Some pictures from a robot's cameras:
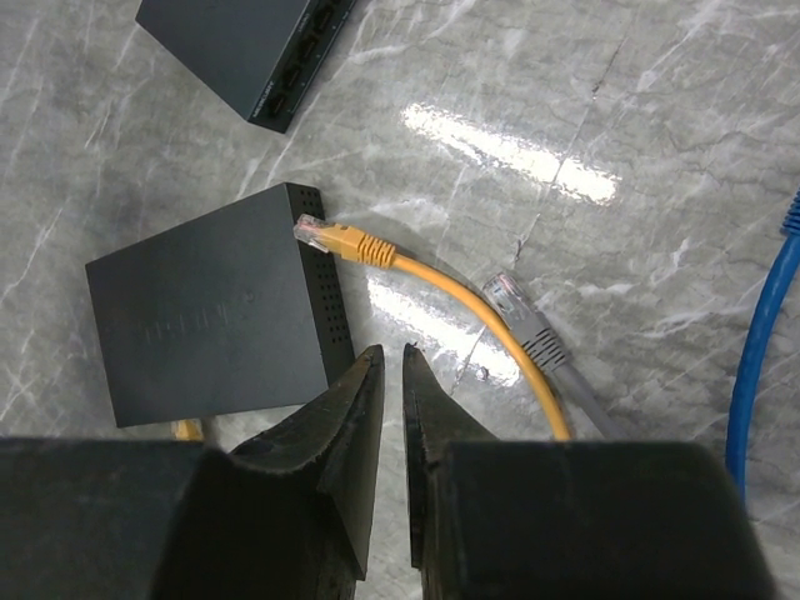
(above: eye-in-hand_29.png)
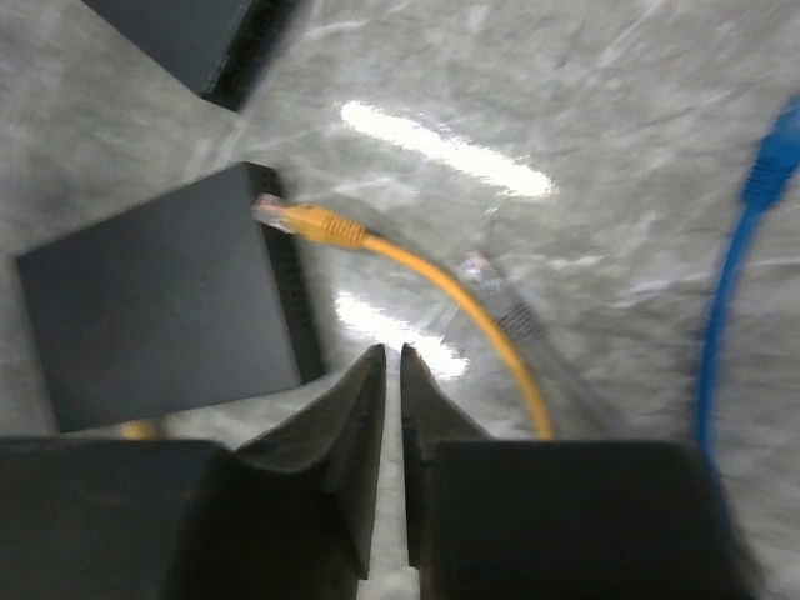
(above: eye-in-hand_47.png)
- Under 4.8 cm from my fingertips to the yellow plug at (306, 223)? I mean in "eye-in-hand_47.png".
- no
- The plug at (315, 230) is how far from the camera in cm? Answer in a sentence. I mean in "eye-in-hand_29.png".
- Measured from the camera, the plug at (315, 230) is 20.6 cm away.
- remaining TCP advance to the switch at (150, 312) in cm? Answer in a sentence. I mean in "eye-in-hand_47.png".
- The axial distance from the jaws to the switch at (150, 312) is 5.9 cm.
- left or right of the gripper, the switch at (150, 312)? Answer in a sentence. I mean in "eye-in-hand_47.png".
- Relative to the end effector, the switch at (150, 312) falls on the left.
